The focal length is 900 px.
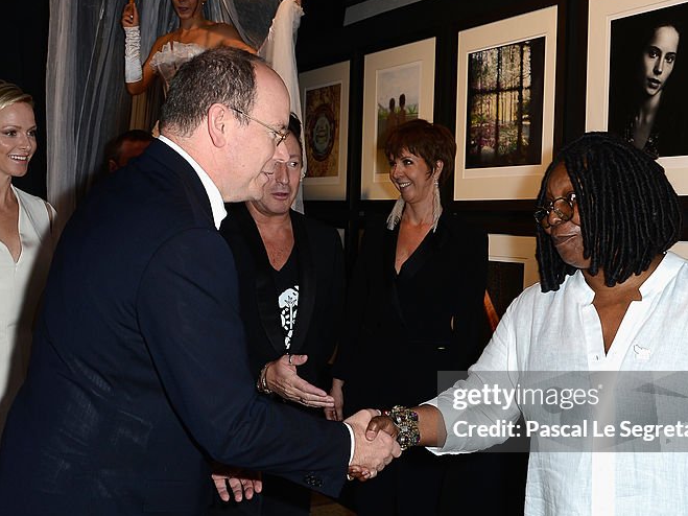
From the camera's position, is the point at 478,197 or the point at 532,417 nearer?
the point at 532,417

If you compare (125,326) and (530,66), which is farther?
(530,66)

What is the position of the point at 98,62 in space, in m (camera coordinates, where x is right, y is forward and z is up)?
(-1.15, 4.20, 0.91)

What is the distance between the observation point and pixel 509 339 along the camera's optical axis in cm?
214

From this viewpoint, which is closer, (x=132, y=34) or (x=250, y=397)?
(x=250, y=397)

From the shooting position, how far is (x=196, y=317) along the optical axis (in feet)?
5.31

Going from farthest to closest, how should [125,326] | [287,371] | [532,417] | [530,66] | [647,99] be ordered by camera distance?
[530,66] > [647,99] > [287,371] > [532,417] > [125,326]

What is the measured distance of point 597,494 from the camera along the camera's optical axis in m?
1.81

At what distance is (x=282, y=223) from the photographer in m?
2.98

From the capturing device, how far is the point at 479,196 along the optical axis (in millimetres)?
4076

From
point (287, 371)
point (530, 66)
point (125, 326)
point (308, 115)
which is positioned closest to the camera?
point (125, 326)

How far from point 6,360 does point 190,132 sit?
1.45m

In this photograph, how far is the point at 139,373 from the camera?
1663 mm

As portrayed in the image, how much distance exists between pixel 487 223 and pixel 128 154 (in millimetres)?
1601

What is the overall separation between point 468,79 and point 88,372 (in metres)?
2.91

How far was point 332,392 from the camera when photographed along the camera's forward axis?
3684 millimetres

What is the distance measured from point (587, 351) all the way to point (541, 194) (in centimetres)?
35

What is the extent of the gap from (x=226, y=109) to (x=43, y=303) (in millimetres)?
528

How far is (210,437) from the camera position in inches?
66.2

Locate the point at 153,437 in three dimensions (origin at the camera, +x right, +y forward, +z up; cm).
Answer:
(-36, 169, -34)

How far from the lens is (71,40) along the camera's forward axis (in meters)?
4.10

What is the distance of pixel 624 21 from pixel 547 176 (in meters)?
1.59

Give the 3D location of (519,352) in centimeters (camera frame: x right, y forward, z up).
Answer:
(41, 210, -22)
